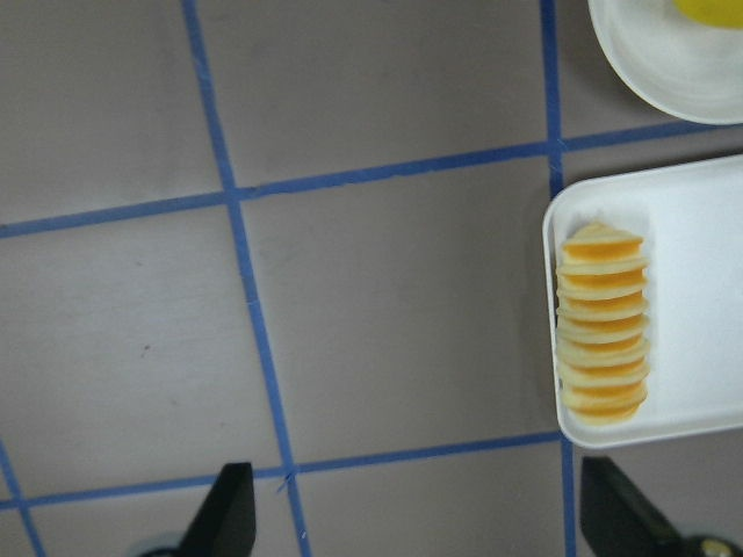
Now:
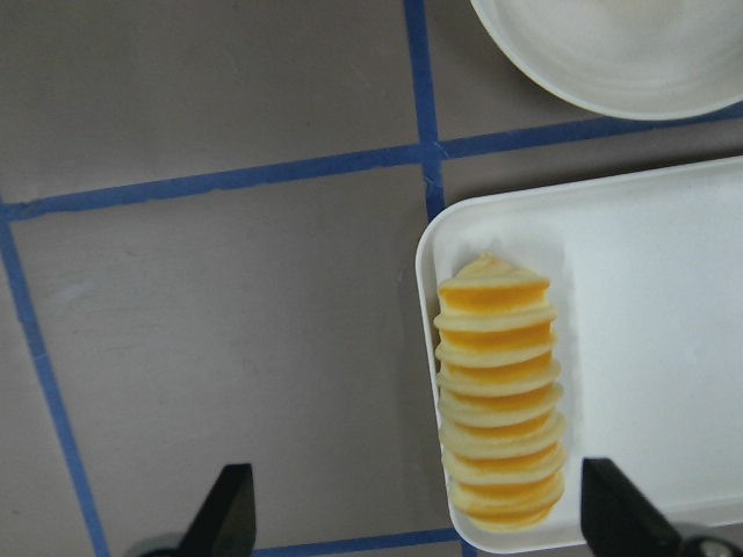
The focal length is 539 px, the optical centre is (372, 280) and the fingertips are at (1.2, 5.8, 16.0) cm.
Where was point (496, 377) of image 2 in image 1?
[605, 307]
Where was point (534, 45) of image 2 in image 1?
[637, 70]
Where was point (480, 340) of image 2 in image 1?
[594, 281]
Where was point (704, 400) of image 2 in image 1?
out of view
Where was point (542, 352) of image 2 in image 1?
[637, 290]
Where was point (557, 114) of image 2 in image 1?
[649, 118]
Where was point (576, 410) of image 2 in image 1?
[654, 336]
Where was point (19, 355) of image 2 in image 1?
[237, 302]
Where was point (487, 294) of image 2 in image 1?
[601, 247]
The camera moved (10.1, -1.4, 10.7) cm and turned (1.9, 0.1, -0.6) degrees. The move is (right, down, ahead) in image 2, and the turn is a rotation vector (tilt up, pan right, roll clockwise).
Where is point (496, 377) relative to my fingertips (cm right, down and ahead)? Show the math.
Same point in image 1: (605, 307)
Lens distortion: small
With the camera's turn undone = (605, 307) rotated by (-1.9, -0.1, 0.6) degrees = (604, 327)
Shift in x = 604 - 496 = 108 px
Pixels from centre = 604 - 372 = 232 px
Depth = (focal length × move right - pixels from centre × move ahead) / shift = (539 × 10.1 - 232 × 10.7) / 108 = (5443.9 - 2482.4) / 108 = 2961.5 / 108 = 27.4 cm
Right of the camera = (x - centre x) × depth / focal length = (496 - 372) × 27.4 / 539 = 6.3 cm
Down from the camera = (y - centre y) × depth / focal length = (377 - 280) × 27.4 / 539 = 4.9 cm
From the fingertips = (right, down, depth) - fingertips = (6.3, 4.9, 27.4) - (1.2, 5.8, 16.0) = (5.1, -0.9, 11.4) cm
Would the fingertips close on that exact spot? no
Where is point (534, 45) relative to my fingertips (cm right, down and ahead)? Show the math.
Same point in image 1: (637, 70)
Lens distortion: small
With the camera's turn undone = (637, 70) rotated by (-1.9, -0.1, 0.6) degrees = (635, 93)
Shift in x = 635 - 534 = 101 px
Pixels from centre = 635 - 372 = 263 px
Depth = (focal length × move right - pixels from centre × move ahead) / shift = (539 × 10.1 - 263 × 10.7) / 101 = (5443.9 - 2814.1) / 101 = 2629.8 / 101 = 26.0 cm
Right of the camera = (x - centre x) × depth / focal length = (534 - 372) × 26.0 / 539 = 7.8 cm
Down from the camera = (y - centre y) × depth / focal length = (45 - 280) × 26.0 / 539 = -11.3 cm
From the fingertips = (right, down, depth) - fingertips = (7.8, -11.3, 26.0) - (1.2, 5.8, 16.0) = (6.6, -17.1, 10.0) cm
Would the fingertips close on that exact spot? no
